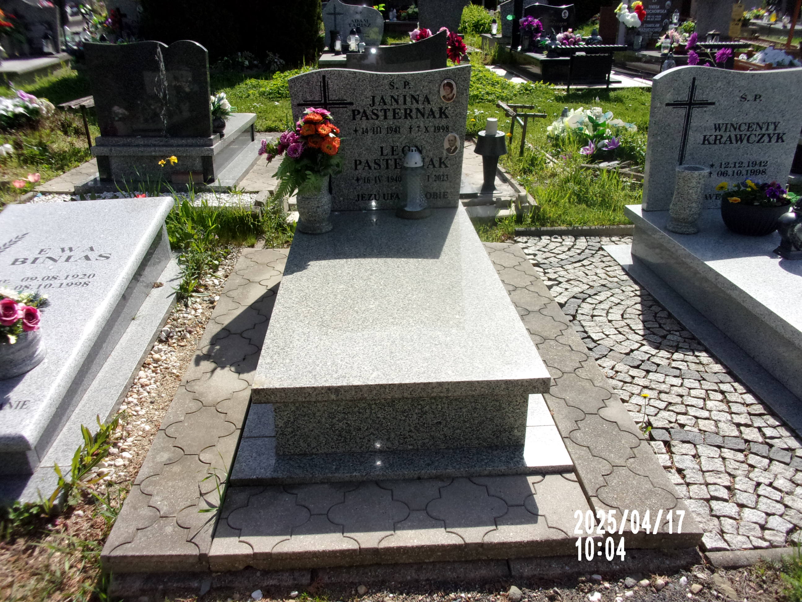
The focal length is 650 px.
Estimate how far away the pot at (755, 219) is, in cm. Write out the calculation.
Endpoints: (721, 203), (789, 210)
True span ≈ 32.2 cm
Apparent span = sqrt((789 - 721)^2 + (210 - 203)^2) = 68 px
Distance = focal length * true span / apparent span = 650 * 32.2 / 68 = 307.8 cm
